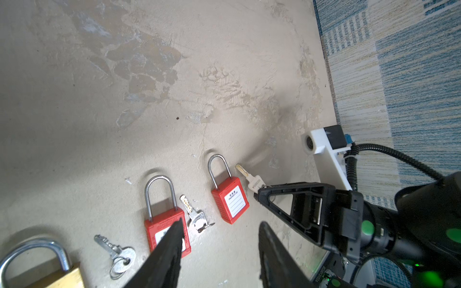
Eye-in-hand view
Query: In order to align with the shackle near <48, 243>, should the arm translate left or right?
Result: left
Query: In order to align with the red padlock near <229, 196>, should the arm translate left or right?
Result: right
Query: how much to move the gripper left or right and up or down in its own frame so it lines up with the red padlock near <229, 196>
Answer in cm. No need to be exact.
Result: 1 right, then 7 down
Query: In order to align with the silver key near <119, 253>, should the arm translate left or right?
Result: left
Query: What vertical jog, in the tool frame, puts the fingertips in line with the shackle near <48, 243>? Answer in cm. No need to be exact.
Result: 4 down
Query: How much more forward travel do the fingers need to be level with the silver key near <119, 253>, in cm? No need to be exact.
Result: 3
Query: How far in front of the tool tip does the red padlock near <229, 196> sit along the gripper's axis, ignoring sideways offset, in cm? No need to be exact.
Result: 10
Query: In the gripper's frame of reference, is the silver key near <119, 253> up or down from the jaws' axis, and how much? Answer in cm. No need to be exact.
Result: 8 down
